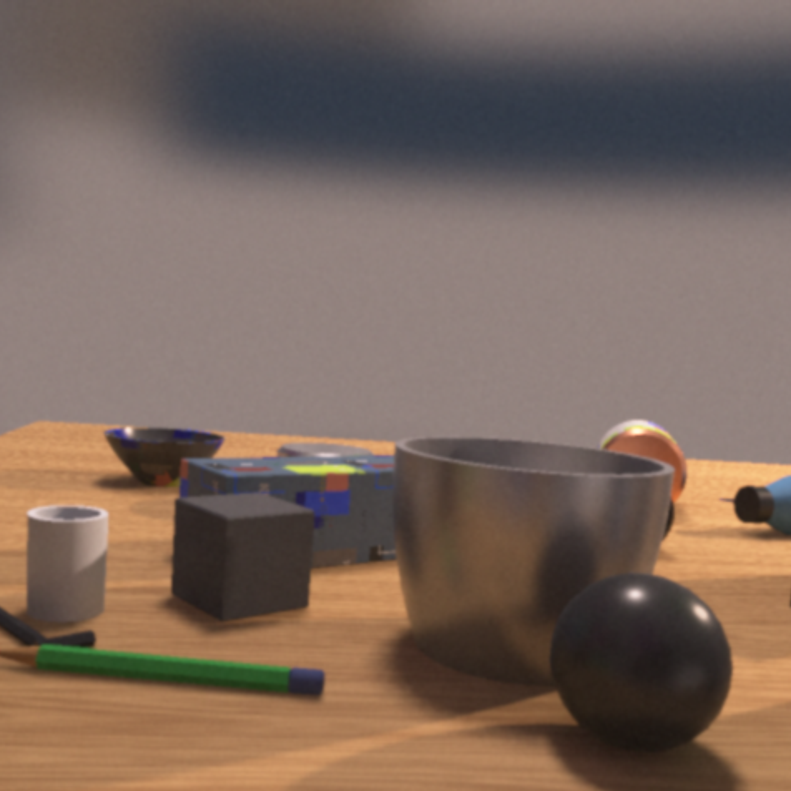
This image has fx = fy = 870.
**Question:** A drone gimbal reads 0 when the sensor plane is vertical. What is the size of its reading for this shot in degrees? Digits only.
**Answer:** 3

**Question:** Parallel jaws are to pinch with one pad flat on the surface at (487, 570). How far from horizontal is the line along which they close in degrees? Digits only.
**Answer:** 9

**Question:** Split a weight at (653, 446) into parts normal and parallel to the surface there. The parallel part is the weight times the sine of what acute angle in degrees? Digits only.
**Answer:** 89

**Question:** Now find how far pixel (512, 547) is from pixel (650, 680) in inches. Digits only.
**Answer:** 3

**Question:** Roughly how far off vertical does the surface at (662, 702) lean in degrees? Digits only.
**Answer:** 4

